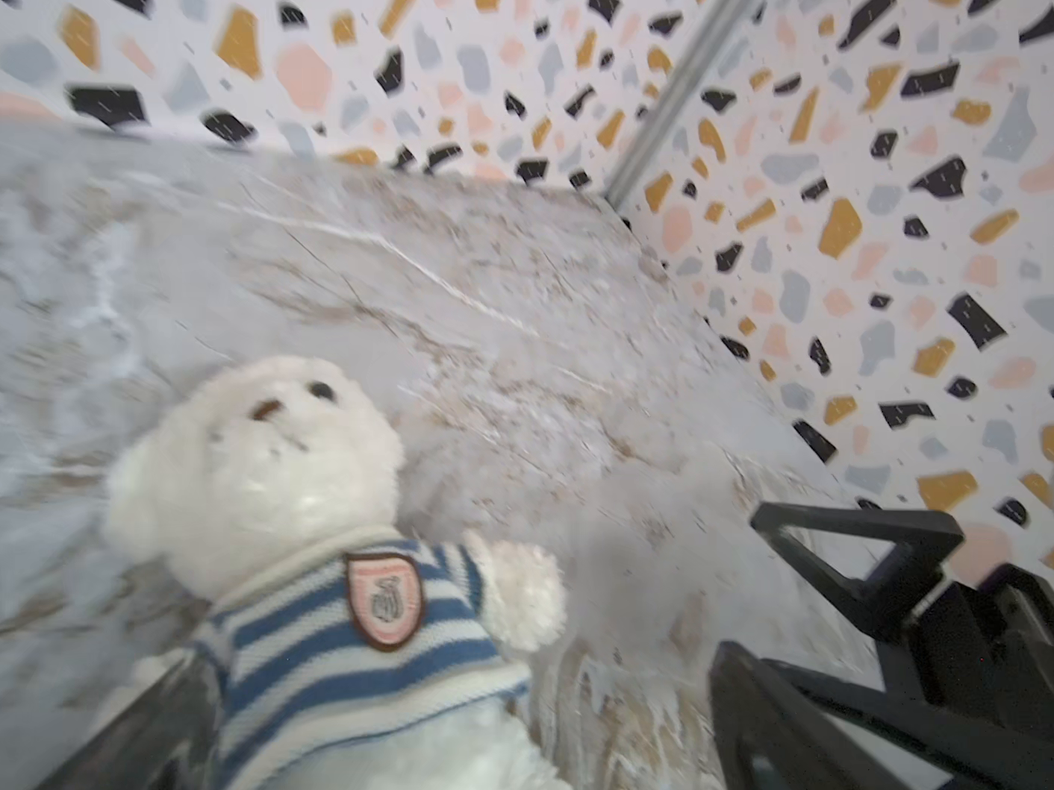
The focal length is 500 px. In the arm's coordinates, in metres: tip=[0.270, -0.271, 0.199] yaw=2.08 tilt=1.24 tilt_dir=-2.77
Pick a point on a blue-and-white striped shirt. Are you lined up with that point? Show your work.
Blue-and-white striped shirt: pixel (325, 653)
Spot straight below the gripper: (334, 780)
Gap right in the image ≈ -0.011 m
Gap up in the image ≈ 0.035 m
Image right, in the arm's axes = (cos(yaw), sin(yaw)) = (cos(2.08), sin(2.08)) = (-0.487, 0.873)
Image up, in the arm's axes = (-sin(yaw), cos(yaw)) = (-0.873, -0.487)
Move = gap right × image right + gap up × image up = -0.011 × (-0.487, 0.873) + 0.035 × (-0.873, -0.487) = (-0.025, -0.027) m
New position = tip + move = (0.270, -0.271) + (-0.025, -0.027) = (0.245, -0.298) m
Length of the move = √((-0.025)² + (-0.027)²) = 0.037 m
Lined up (within 0.02 m)? 0.037 ≥ 0.02, so no
